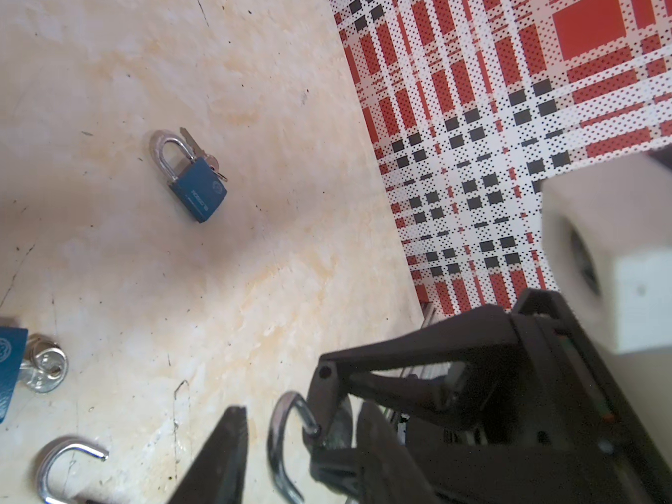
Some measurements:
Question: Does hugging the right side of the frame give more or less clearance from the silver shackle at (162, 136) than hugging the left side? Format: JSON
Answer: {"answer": "more"}

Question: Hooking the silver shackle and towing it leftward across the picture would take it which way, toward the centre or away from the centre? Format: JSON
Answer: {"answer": "away from the centre"}

